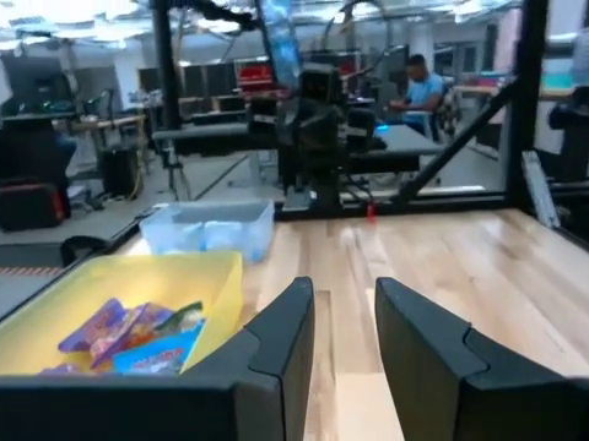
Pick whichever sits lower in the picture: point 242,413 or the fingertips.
Point 242,413
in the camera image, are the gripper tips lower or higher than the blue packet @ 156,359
Higher
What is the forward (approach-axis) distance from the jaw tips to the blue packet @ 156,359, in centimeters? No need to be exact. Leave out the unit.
19
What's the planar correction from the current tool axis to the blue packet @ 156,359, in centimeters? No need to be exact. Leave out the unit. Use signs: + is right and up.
[-14, -17]
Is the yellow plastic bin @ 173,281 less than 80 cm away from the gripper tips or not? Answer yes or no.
Yes
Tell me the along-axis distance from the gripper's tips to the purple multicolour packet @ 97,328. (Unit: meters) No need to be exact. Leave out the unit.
0.25
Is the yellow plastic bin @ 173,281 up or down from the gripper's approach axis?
down
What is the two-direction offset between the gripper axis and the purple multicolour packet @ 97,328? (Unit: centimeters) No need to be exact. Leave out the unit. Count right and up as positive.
[-23, -18]
